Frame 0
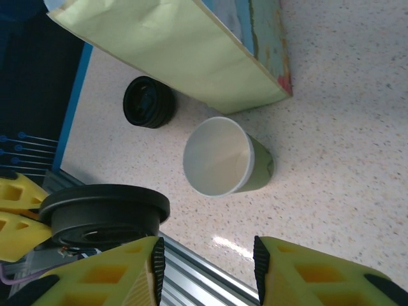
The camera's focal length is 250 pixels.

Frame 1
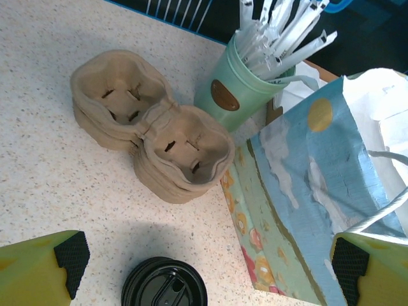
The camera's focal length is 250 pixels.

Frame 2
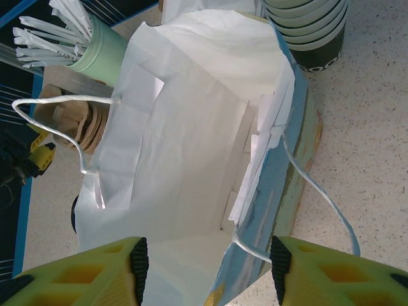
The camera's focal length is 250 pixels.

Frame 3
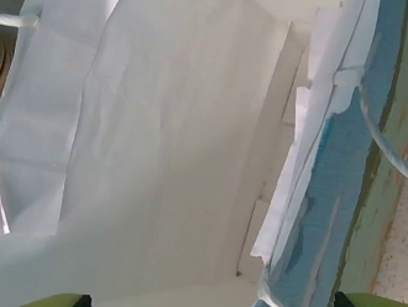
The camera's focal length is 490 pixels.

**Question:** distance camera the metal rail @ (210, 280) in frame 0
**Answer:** 14.7 in.

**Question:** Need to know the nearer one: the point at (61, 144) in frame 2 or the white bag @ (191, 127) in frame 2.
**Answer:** The white bag @ (191, 127) in frame 2.

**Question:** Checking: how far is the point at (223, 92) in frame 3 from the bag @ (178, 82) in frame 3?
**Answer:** 2.1 in.

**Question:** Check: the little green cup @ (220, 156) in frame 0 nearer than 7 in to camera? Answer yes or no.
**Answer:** No.

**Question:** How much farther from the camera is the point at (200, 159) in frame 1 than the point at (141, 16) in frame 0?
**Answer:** 6.3 in.

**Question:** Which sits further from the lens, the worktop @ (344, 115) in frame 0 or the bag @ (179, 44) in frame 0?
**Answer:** The worktop.

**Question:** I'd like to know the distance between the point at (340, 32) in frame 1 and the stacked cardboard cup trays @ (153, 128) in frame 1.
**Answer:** 18.8 in.

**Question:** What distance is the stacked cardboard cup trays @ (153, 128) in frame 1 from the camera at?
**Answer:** 11.9 in.

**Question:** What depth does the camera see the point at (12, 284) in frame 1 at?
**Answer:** 2.4 in.

